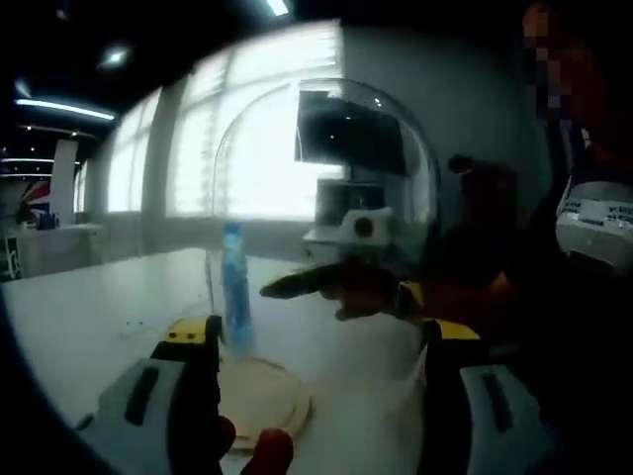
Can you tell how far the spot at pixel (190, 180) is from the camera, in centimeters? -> Roughly 169.7 cm
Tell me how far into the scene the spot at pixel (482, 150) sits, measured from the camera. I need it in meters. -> Roughly 1.005 m
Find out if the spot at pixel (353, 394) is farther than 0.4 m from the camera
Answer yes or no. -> No
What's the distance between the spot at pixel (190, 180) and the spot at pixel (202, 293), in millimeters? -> Roughly 1658 mm
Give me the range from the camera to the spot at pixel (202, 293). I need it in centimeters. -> Roughly 49.6 cm
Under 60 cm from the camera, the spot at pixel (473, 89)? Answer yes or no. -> No
